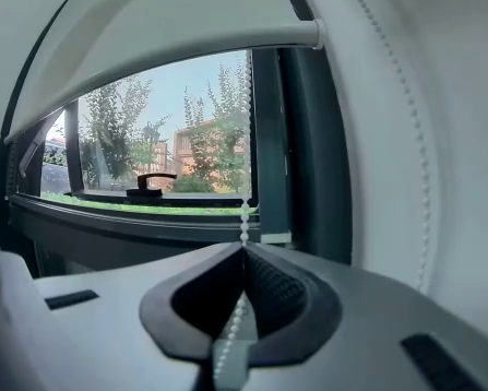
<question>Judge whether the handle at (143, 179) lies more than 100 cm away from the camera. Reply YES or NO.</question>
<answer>NO.</answer>
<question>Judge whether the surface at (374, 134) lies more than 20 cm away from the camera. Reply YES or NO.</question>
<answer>NO.</answer>
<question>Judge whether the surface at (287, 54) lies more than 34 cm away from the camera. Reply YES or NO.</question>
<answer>NO.</answer>
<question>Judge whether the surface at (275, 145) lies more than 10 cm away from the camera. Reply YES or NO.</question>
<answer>YES.</answer>
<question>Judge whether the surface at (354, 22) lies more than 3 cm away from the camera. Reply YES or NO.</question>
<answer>YES.</answer>
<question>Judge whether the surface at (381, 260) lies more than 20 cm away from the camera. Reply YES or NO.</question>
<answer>NO.</answer>
